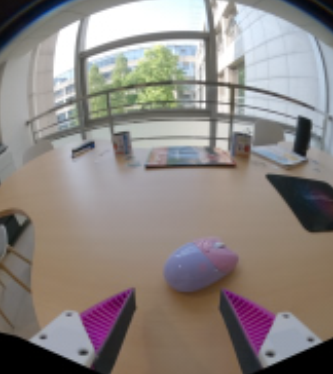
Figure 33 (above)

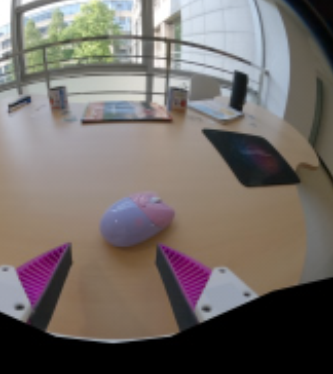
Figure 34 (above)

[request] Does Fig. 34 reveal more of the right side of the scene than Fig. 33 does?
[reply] yes
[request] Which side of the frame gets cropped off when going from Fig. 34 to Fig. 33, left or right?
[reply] right
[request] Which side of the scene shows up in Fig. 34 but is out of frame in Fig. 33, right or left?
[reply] right
